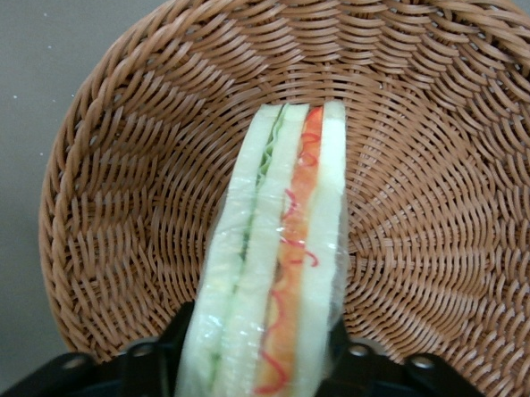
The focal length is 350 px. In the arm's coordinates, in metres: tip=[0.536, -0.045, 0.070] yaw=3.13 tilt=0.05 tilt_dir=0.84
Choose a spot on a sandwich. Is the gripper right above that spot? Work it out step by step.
Sandwich: pixel (276, 257)
Going straight down, the gripper lands at: (262, 317)
Offset right in the image ≈ 0.009 m
Offset up in the image ≈ 0.038 m
Image right, in the arm's axes = (cos(yaw), sin(yaw)) = (cos(3.13), sin(3.13)) = (-1.000, 0.012)
Image up, in the arm's axes = (-sin(yaw), cos(yaw)) = (-0.012, -1.000)
Move = offset right × image right + offset up × image up = 0.009 × (-1.000, 0.012) + 0.038 × (-0.012, -1.000) = (-0.009, -0.038) m
Goal = tip + move = (0.536, -0.045) + (-0.009, -0.038) = (0.527, -0.083) m
Distance to move = √((-0.009)² + (-0.038)²) = 0.039 m
Lined up (within 0.02 m)? 0.039 ≥ 0.02, so no
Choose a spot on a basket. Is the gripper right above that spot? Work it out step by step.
Basket: pixel (428, 166)
Going straight down, the gripper lands at: (262, 317)
Offset right in the image ≈ 0.092 m
Offset up in the image ≈ 0.066 m
Image right, in the arm's axes = (cos(yaw), sin(yaw)) = (cos(3.13), sin(3.13)) = (-1.000, 0.012)
Image up, in the arm's axes = (-sin(yaw), cos(yaw)) = (-0.012, -1.000)
Move = offset right × image right + offset up × image up = 0.092 × (-1.000, 0.012) + 0.066 × (-0.012, -1.000) = (-0.093, -0.065) m
Goal = tip + move = (0.536, -0.045) + (-0.093, -0.065) = (0.443, -0.110) m
Distance to move = √((-0.093)² + (-0.065)²) = 0.113 m
Lined up (within 0.02 m)? 0.113 ≥ 0.02, so no
